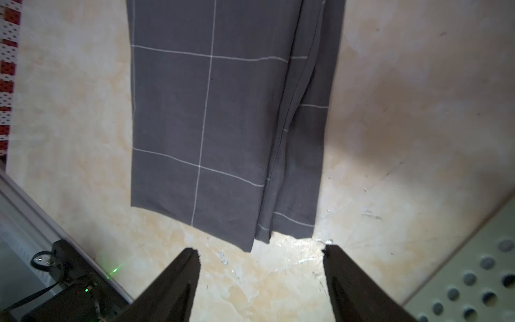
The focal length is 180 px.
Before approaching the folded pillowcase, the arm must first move 3 cm left and 4 cm up.
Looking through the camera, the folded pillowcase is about 17 cm away.
